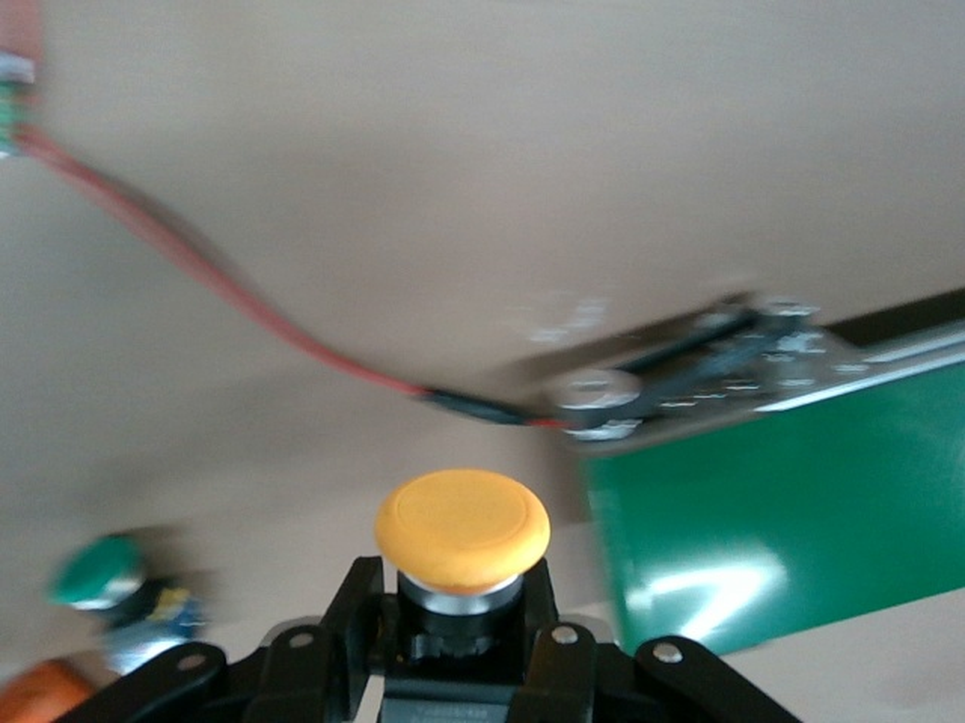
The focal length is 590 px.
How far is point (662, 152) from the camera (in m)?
0.259
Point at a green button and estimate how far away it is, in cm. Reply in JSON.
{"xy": [112, 558], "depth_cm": 29.4}
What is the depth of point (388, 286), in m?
0.269
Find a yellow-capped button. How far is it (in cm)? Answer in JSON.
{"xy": [460, 530], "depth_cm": 12.4}
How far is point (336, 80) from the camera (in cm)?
22.9
